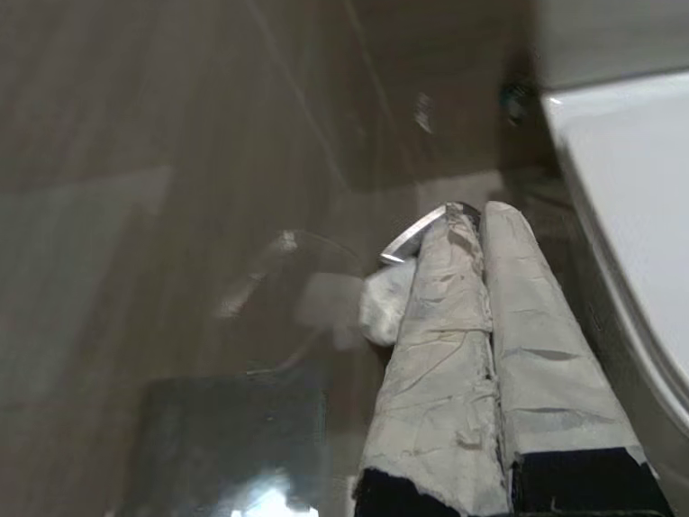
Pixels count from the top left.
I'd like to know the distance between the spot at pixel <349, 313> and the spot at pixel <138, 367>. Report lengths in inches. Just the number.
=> 16.3
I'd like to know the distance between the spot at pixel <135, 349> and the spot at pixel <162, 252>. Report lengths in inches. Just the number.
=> 3.2
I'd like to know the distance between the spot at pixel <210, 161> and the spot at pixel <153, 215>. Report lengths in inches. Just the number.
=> 4.2
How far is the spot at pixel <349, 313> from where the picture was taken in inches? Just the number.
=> 32.2
